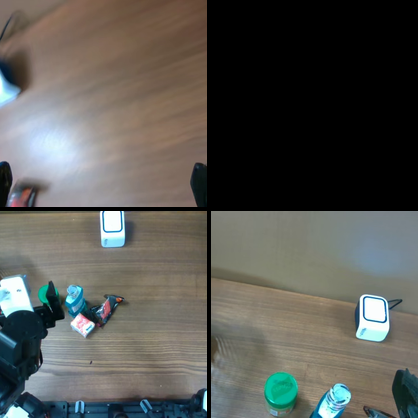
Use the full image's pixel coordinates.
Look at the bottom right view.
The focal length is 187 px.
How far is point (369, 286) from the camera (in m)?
0.640
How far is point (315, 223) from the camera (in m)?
0.523
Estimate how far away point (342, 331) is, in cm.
59.2
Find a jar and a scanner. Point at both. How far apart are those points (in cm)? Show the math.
Jar: pixel (280, 387), depth ≈ 36.4 cm
Scanner: pixel (372, 318), depth ≈ 54.9 cm
Offset across the image ≈ 28.4 cm
Depth offset = 54.9 − 36.4 = 18.5 cm
Straight-line distance = √(offset across the image² + depth offset²) = √(28.4² + 18.5²) = 33.9 cm
